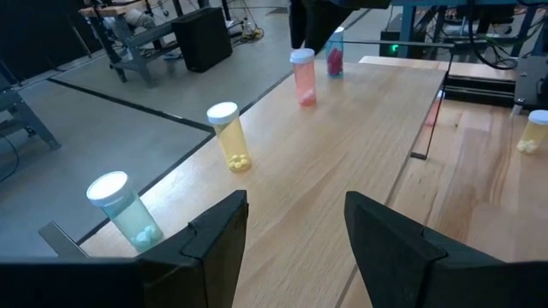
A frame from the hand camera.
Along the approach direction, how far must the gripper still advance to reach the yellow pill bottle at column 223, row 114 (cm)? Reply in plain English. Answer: Counting only the direction the gripper points, the yellow pill bottle at column 223, row 114 is ahead of the jaw tips by 13.0 centimeters.
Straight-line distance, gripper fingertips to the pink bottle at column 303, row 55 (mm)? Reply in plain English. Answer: From the end effector fingertips to the pink bottle at column 303, row 55 it is 239 millimeters.
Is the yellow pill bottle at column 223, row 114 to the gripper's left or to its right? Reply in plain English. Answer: With the gripper as reference, the yellow pill bottle at column 223, row 114 sits to the left.
